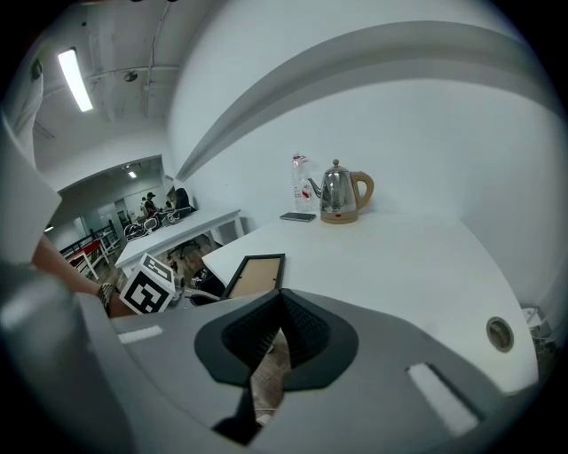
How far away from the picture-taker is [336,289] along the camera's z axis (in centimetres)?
23.6

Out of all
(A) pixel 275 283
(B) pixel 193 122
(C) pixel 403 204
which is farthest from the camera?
(B) pixel 193 122

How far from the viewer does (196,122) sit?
1.032 meters

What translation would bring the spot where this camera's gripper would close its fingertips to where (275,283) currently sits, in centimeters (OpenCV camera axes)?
(-0.8, 7.0, 16.9)

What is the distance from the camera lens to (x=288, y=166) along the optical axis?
76.7 centimetres

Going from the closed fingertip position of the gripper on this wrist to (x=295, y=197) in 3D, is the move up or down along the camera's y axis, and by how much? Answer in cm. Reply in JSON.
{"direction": "up", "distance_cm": 21.3}

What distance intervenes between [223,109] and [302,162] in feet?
2.349

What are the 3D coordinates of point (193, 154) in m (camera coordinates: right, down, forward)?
(-1.122, -0.902, 1.378)

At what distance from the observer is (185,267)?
1861 millimetres

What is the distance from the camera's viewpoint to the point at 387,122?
0.378 meters

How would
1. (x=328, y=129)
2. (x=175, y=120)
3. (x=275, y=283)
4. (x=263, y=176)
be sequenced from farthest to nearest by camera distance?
(x=175, y=120) > (x=263, y=176) > (x=328, y=129) > (x=275, y=283)

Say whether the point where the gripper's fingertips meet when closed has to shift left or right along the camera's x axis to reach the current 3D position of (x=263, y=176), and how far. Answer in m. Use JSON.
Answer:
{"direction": "left", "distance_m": 0.134}

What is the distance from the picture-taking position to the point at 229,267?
0.366 m

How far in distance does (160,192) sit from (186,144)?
11.907 feet

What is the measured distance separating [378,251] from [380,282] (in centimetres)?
11.2

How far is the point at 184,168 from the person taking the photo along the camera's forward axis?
1.835m

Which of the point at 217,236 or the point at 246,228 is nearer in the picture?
the point at 246,228

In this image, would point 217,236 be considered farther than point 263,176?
Yes

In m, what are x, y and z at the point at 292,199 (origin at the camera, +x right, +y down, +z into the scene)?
(0.063, -0.170, 0.846)

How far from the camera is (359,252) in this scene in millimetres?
321

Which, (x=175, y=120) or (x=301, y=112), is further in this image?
(x=175, y=120)

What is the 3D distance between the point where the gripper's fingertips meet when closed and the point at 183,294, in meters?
0.196

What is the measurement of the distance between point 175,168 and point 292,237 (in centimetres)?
301.1

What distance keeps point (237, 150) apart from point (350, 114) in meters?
0.883

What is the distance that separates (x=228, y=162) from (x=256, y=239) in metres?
0.999

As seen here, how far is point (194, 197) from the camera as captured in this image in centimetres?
220.9

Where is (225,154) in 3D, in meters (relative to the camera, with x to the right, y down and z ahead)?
(-0.538, -0.682, 1.127)
